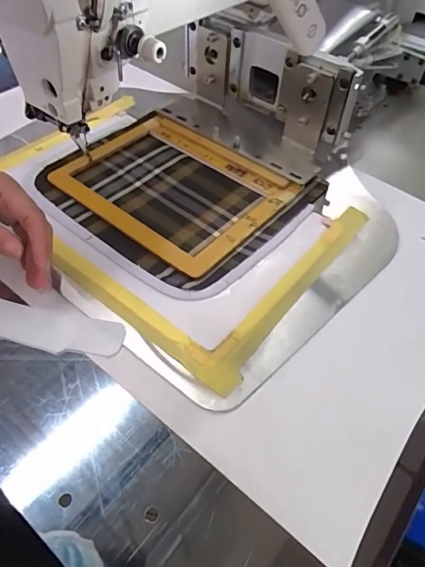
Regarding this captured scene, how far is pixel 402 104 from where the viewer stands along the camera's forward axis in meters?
0.610

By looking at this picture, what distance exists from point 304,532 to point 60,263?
0.942 ft

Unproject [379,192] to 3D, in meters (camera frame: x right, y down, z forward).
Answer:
(0.184, -0.100, 0.479)

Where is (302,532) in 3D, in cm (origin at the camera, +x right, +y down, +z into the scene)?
(5.4, 15.1, 26.4)

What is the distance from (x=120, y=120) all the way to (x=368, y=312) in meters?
0.386

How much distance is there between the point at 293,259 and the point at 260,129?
0.204 metres

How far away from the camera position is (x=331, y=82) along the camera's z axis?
0.437m

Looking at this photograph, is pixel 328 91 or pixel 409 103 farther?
pixel 409 103

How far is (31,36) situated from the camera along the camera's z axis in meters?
0.337

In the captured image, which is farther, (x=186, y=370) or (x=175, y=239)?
(x=175, y=239)

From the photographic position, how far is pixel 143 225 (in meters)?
0.423

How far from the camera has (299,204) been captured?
45.5 cm

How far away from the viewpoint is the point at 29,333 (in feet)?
1.139

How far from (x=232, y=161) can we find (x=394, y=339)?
0.849 ft

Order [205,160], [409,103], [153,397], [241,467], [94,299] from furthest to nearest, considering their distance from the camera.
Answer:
[409,103] → [205,160] → [94,299] → [153,397] → [241,467]

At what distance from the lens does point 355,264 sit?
40.7 centimetres

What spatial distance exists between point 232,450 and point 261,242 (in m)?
0.202

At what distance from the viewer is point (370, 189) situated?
484 millimetres

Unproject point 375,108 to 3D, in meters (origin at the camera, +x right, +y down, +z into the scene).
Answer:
(0.225, -0.241, 0.601)

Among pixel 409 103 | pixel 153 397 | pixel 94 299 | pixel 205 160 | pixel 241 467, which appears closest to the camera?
pixel 241 467

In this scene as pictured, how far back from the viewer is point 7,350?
338mm

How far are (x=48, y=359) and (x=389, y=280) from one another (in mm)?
300

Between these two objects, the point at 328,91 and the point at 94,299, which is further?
the point at 328,91
